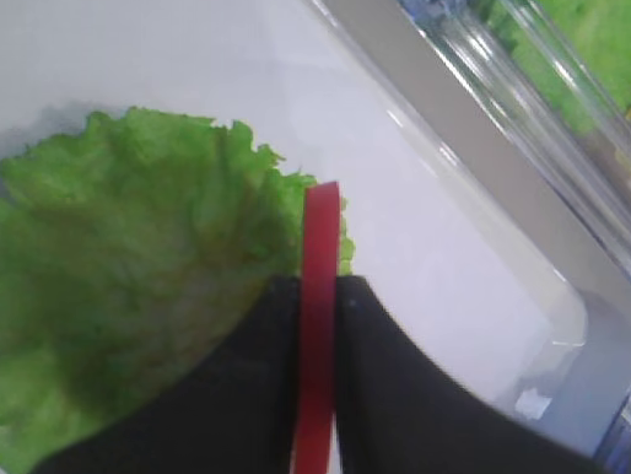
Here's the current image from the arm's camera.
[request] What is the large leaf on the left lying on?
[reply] A white surface
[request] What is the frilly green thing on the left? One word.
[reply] Lettuce
[request] Tell me the distance between the spot seen at [322, 242] and the ruffled light-green lettuce leaf seen at [109, 279]. Answer in mm. Use a full sentence.
[reply] The actual distance between the spot seen at [322, 242] and the ruffled light-green lettuce leaf seen at [109, 279] is close to 57mm.
[request] Which of the ruffled light-green lettuce leaf seen at [109, 279] or the spot seen at [322, 242] is the shorter distance from the camera? Use a full sentence.
[reply] Looking at the ruffled light-green lettuce leaf seen at [109, 279] and the spot seen at [322, 242], what sits nearer the lens is the spot seen at [322, 242].
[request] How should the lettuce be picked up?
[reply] Pinch it gently by an edge so that it doesn't tear or bruise.
